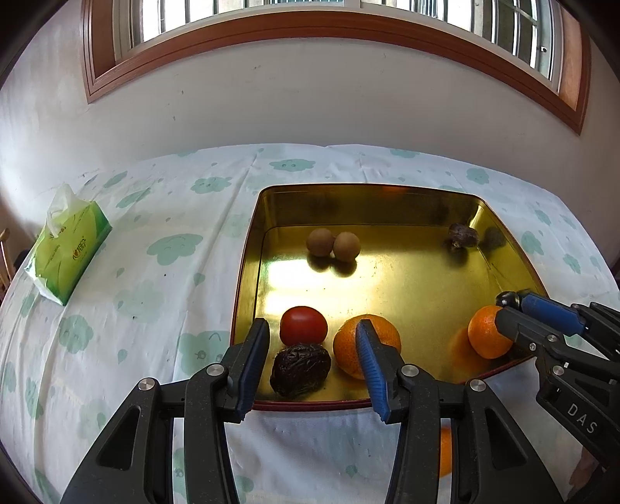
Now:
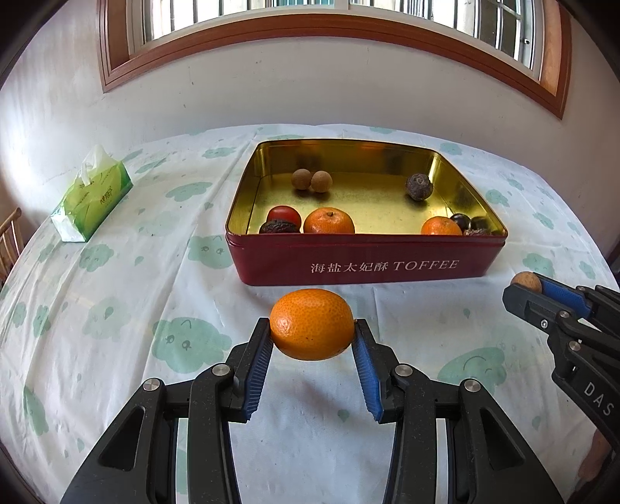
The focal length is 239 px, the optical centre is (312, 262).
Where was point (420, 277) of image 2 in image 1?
hidden
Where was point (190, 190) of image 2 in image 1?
[176, 247]
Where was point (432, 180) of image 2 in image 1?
[474, 234]
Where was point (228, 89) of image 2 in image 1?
[222, 100]
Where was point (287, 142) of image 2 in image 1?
[297, 187]
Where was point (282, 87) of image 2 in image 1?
[285, 97]
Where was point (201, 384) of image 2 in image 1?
on the gripper
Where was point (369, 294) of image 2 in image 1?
hidden
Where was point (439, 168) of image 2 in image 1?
[483, 220]
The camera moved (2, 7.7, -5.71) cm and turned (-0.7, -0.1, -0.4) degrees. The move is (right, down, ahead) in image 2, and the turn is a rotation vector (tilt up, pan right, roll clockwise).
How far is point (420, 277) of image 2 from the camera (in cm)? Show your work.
In image 1: hidden, so can't triangulate
Depth by eye: about 18.2 cm
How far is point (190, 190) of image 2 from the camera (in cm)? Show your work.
In image 1: (176, 247)
Lens distortion: too large to triangulate
Depth by eye: about 28.1 cm
